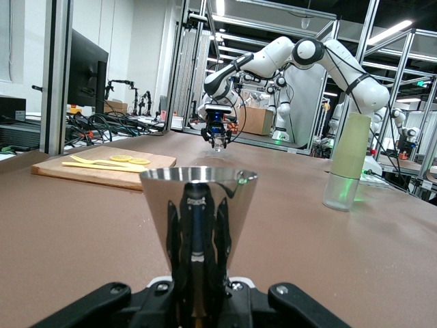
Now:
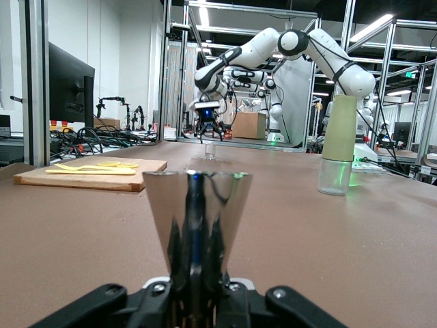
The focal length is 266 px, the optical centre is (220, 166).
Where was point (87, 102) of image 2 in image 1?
[98, 87]
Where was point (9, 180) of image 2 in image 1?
[25, 168]
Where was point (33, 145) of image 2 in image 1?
[50, 134]
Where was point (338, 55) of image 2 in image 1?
[353, 67]
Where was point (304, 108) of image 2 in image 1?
[313, 109]
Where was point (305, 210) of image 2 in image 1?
[310, 226]
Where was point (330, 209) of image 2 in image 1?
[334, 226]
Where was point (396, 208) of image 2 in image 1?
[397, 230]
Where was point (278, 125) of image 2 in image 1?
[284, 124]
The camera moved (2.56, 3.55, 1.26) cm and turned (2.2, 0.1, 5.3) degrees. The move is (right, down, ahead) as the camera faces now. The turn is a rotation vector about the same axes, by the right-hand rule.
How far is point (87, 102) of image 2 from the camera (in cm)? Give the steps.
In image 1: (98, 87)
Lens distortion: small
Without the rotation = (98, 87) rotated by (-2.2, -0.1, -5.3) degrees = (92, 109)
Disparity in y = 109 - 102 = 7 px, too small to triangulate
Depth by eye: about 130.9 cm
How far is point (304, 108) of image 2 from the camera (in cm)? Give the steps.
In image 1: (313, 109)
Lens distortion: small
Without the rotation = (313, 109) rotated by (-2.2, -0.1, -5.3) degrees = (307, 111)
Disparity in x = 307 - 304 = 3 px, too small to triangulate
Depth by eye: about 251.5 cm
